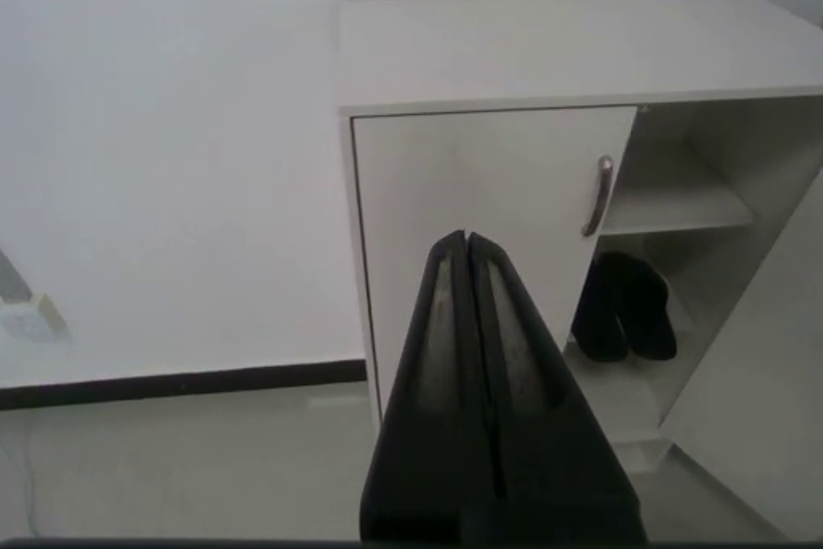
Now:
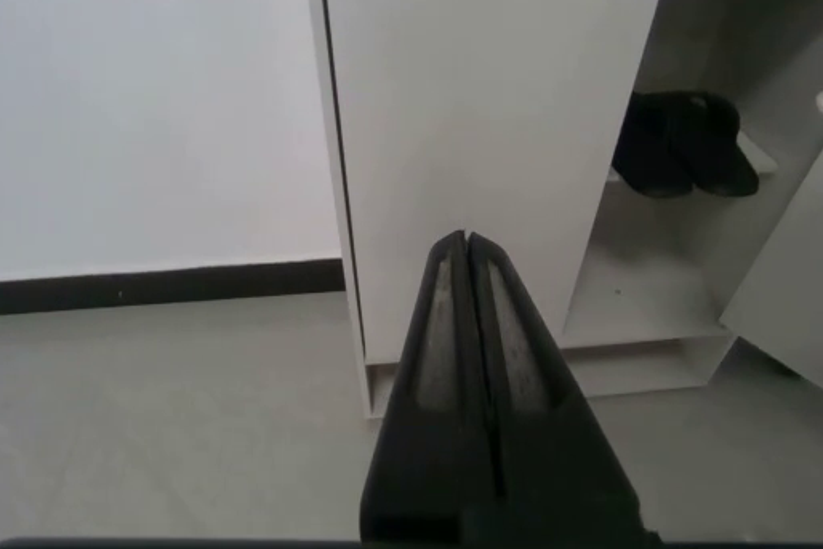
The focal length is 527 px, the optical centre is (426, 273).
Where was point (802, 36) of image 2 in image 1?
[710, 243]
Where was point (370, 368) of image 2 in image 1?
hidden
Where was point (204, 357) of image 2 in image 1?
[254, 442]
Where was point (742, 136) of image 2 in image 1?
[672, 302]
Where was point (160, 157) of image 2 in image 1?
[225, 297]
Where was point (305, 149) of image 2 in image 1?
[337, 289]
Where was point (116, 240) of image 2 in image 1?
[184, 350]
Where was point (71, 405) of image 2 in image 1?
[152, 484]
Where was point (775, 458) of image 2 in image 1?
[701, 530]
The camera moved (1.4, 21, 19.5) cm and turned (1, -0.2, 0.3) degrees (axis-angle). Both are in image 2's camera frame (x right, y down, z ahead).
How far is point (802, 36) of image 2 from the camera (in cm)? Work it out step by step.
Same point in image 1: (710, 243)
Lens distortion: small
Corrected for the turn = (710, 243) rotated by (-1, 0.2, -0.3) degrees = (712, 251)
Parallax in y = 251 - 36 = 215 px
Pixels from centre = 251 - 273 = -22 px
Depth = (focal length · move down - pixels from centre · move ahead) / parallax = (527 · 21 - (-22) · 19.5) / 215 = (11067 - (-429)) / 215 = 11496 / 215 = 53.5 cm
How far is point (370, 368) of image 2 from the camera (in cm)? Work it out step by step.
Same point in image 1: hidden, so can't triangulate
Depth by eye ≈ 63.6 cm
